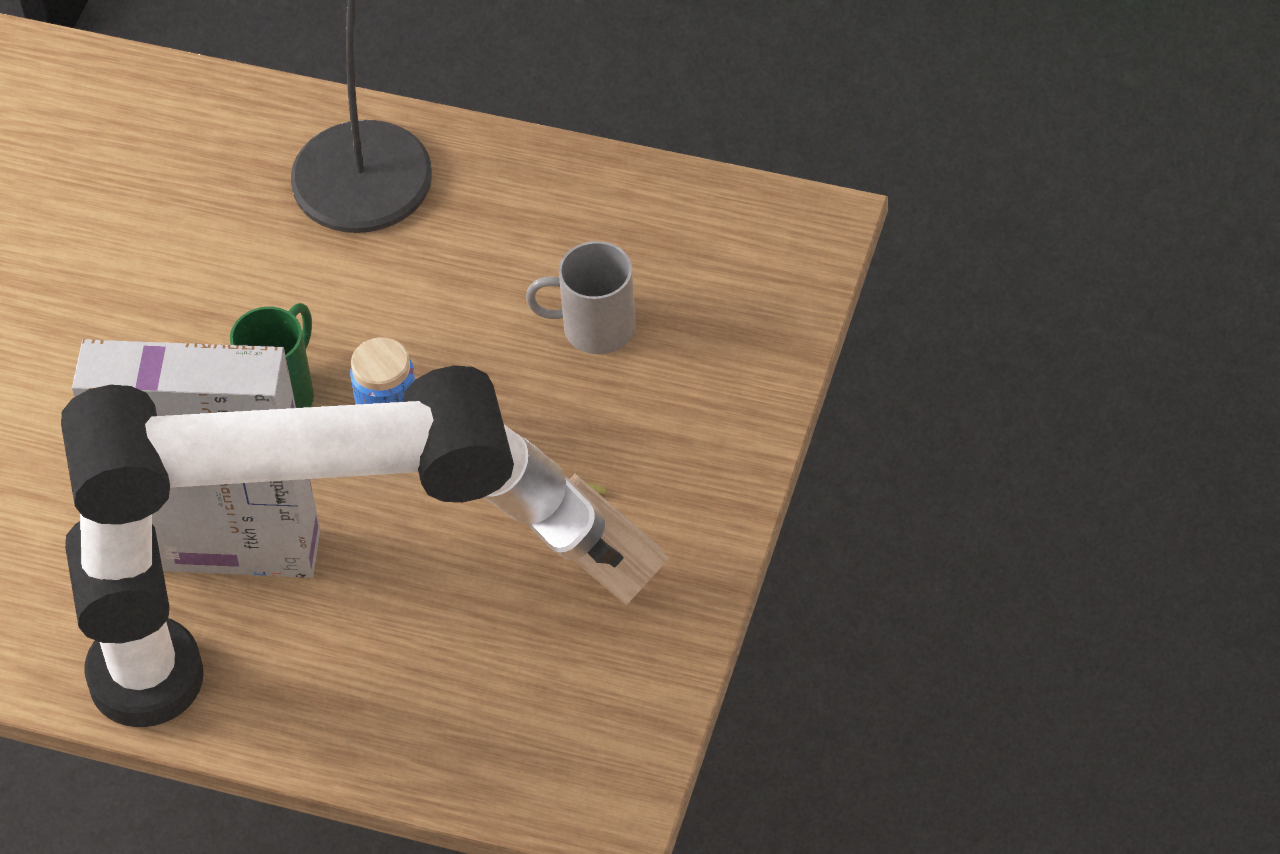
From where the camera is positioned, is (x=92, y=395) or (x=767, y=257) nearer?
(x=92, y=395)

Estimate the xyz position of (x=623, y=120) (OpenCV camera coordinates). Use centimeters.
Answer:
(-2.3, -43.5, 503.2)

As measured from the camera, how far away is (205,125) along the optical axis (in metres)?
3.944

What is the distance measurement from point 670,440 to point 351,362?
1.131 ft

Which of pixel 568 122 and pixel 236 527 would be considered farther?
pixel 568 122

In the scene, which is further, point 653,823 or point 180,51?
point 180,51

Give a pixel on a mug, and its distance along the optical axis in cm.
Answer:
(592, 297), 365.9 cm

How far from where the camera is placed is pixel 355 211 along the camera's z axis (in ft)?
12.595

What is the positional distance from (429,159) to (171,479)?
781mm

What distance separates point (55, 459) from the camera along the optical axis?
145.00 inches

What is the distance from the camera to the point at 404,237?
12.593 feet

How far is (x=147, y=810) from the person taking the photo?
14.445ft

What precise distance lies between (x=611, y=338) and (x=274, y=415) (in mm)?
578

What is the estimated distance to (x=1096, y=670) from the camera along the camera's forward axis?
4467mm

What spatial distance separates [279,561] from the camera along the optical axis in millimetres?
3563

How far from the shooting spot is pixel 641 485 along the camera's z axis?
3.634 metres

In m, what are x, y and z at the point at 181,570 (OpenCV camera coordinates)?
(-0.464, 0.145, 3.591)

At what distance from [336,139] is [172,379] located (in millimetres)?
625
